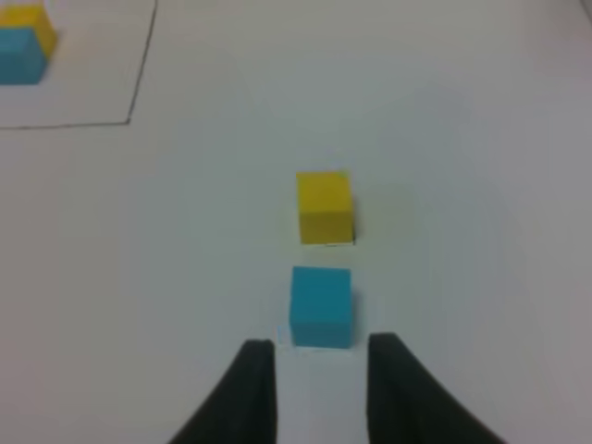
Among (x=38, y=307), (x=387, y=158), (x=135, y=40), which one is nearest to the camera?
(x=38, y=307)

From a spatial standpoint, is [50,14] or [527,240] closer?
[527,240]

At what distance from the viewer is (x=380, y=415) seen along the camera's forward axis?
0.341ft

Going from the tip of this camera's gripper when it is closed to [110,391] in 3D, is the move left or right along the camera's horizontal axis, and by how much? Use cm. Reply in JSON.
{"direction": "left", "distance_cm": 12.7}

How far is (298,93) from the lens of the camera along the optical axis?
22.44 inches

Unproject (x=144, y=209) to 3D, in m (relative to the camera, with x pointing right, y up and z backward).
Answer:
(-0.130, 0.011, -0.478)

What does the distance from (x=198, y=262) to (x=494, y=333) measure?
0.225 m

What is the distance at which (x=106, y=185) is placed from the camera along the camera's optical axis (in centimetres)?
49.7

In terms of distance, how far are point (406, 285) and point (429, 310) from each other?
26 mm

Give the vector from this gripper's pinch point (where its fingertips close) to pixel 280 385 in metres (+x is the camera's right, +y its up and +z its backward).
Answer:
(-0.014, -0.078, -0.256)

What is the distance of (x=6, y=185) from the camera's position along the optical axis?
50.0 centimetres

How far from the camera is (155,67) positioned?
603 mm

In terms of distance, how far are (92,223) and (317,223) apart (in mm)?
190

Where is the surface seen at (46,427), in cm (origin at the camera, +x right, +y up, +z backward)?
(-16.1, -13.1, -36.4)

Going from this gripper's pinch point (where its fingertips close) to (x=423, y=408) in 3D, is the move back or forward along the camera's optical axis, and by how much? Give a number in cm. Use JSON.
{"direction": "back", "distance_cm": 3.4}

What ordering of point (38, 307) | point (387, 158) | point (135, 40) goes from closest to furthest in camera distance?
point (38, 307), point (387, 158), point (135, 40)

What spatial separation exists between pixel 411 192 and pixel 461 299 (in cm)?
10.8

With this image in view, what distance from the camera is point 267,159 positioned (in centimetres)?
51.2

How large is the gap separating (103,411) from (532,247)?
33.3 centimetres

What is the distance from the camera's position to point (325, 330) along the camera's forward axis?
37.1 cm

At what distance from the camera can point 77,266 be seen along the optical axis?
44.3cm

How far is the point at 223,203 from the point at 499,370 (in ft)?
0.819

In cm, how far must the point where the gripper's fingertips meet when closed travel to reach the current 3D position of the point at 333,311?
24.9

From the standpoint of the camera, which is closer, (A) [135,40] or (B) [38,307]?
(B) [38,307]

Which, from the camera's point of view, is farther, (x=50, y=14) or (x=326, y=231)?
(x=50, y=14)

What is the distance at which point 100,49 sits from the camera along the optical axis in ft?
2.051

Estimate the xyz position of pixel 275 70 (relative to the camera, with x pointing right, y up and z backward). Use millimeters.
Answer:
(-24, 160, -595)
